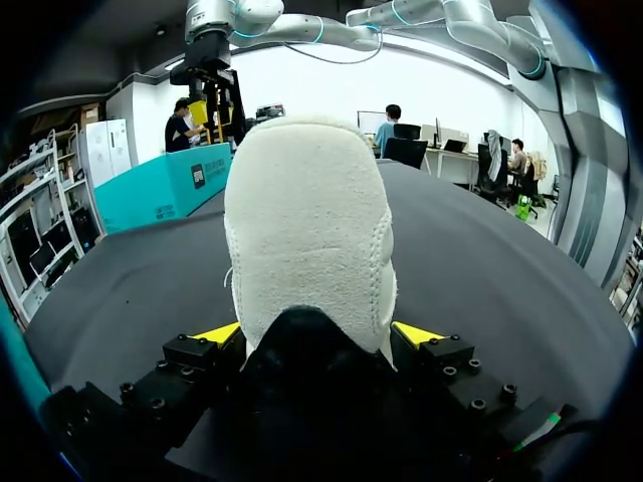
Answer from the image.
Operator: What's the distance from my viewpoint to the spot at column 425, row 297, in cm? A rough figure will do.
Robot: ~15 centimetres
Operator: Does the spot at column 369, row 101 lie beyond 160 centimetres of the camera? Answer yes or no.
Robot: yes
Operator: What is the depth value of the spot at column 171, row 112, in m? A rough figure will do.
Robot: ~2.33 metres
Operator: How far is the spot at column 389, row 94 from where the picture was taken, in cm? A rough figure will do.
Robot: ~248 centimetres
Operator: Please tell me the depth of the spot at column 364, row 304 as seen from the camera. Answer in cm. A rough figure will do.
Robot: ~7 centimetres
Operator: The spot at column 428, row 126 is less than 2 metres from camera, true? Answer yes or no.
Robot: no
